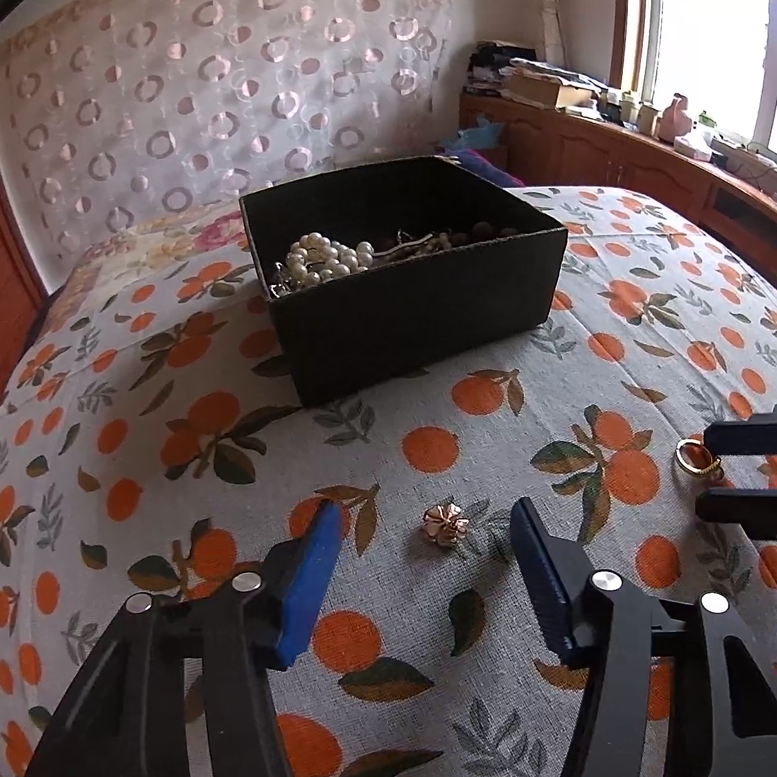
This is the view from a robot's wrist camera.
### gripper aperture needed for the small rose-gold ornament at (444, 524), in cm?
1.5 centimetres

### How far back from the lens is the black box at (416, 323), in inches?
5.8 inches

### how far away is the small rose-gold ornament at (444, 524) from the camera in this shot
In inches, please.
4.9 inches

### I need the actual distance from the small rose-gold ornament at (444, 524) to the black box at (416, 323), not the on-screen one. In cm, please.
7.6 centimetres

